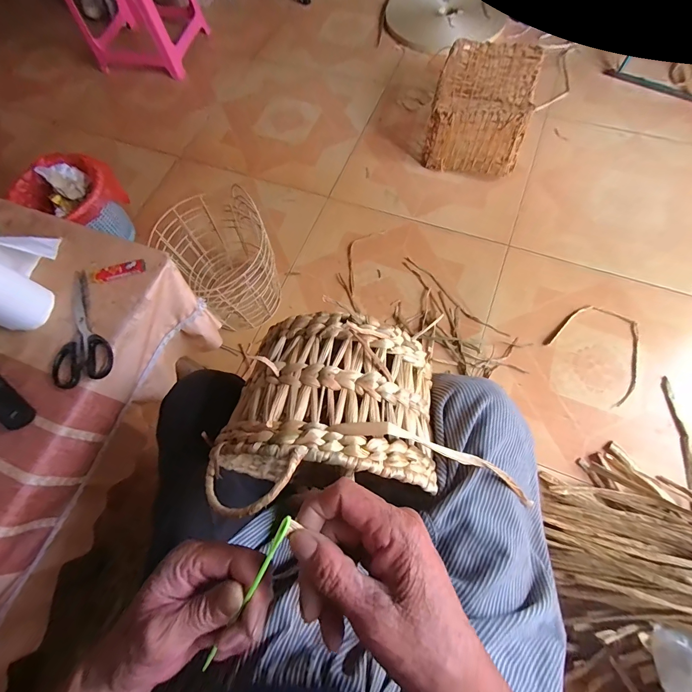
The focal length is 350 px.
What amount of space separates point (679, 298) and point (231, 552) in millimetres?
1235

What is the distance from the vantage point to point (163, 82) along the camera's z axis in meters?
1.417

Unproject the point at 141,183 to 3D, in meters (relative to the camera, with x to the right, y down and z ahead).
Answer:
(-0.814, -0.646, 1.384)

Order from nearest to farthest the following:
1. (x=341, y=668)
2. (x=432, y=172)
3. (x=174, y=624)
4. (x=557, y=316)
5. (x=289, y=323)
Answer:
(x=174, y=624), (x=341, y=668), (x=289, y=323), (x=557, y=316), (x=432, y=172)

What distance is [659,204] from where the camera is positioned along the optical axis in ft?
3.605

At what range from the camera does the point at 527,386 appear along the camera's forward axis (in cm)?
90.2

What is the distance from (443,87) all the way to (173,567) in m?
1.276

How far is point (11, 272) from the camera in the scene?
48.4cm

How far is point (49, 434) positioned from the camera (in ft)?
1.580

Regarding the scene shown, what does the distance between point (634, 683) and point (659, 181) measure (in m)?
1.332

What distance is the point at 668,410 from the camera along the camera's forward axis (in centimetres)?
85.2

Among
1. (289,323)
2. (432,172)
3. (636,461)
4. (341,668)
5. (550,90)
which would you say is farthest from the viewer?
(550,90)

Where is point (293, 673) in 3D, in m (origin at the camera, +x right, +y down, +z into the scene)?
(-0.043, 0.270, 0.287)

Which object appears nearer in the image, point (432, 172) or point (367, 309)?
point (367, 309)

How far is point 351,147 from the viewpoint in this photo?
3.965 feet

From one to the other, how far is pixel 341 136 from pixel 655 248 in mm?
1050

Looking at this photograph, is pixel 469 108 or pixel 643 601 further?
pixel 469 108

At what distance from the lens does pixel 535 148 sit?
116.6cm

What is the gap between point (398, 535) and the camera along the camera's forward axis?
206 millimetres

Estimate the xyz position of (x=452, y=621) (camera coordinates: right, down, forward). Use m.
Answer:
(0.060, 0.156, 0.197)

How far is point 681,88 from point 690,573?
1.546 metres

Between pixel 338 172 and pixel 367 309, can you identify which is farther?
pixel 338 172

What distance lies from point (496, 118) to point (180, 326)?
0.991 meters
